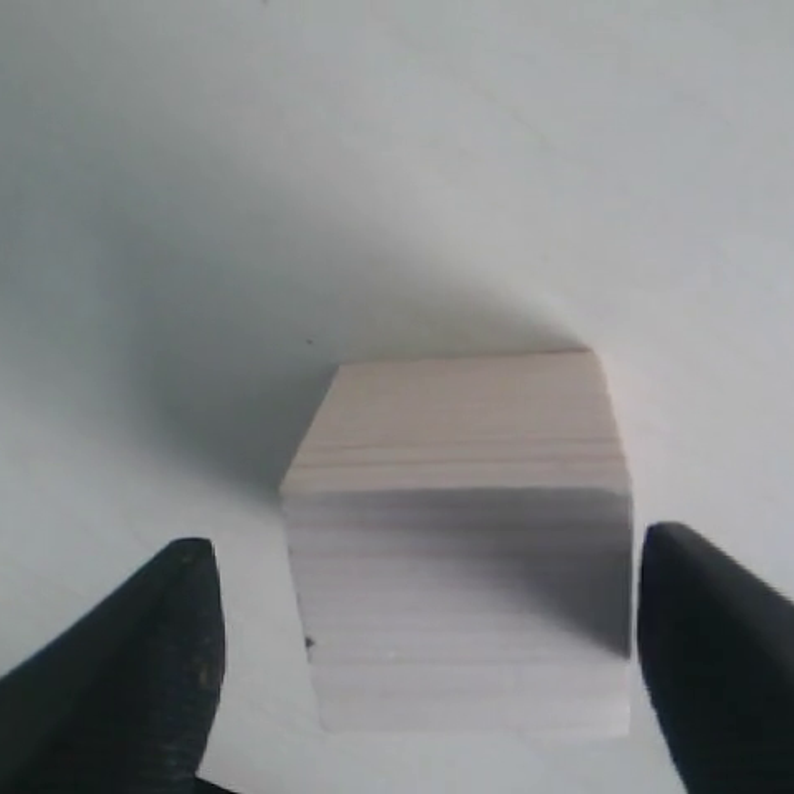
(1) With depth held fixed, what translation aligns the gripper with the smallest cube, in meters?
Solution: right 0.004 metres / up 0.020 metres
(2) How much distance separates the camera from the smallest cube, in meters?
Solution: around 0.107 metres
